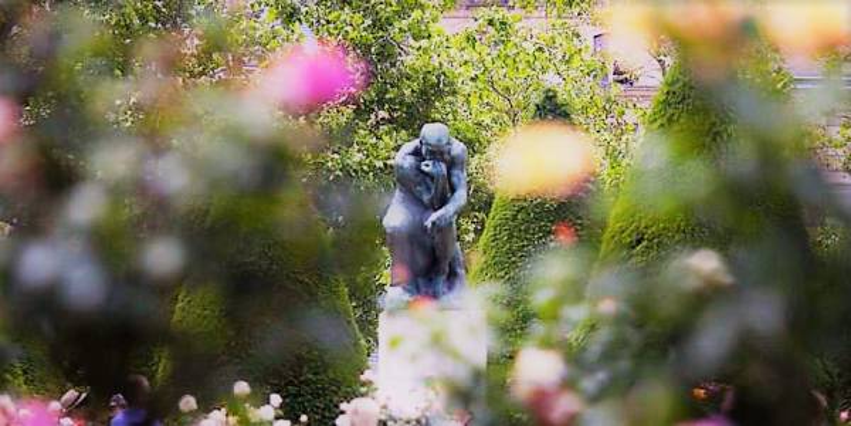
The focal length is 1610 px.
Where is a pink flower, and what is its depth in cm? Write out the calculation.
Pixel: (311, 77)
Endpoints: (258, 85), (363, 67)
Apparent span = √((363 - 258)² + (85 - 67)²) = 107 px
Actual span ≈ 9.8 cm
Distance = focal length · actual span / apparent span = 1610 · 9.8 / 107 = 147.5 cm
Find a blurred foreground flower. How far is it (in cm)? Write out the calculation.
Pixel: (543, 161)
Endpoints: (494, 169), (593, 154)
Apparent span = √((593 - 494)² + (169 - 154)²) = 100 px
Actual span ≈ 8.2 cm
Distance = focal length · actual span / apparent span = 1610 · 8.2 / 100 = 132.0 cm
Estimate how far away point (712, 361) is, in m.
0.872
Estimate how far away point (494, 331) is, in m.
1.064
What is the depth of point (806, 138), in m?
0.887
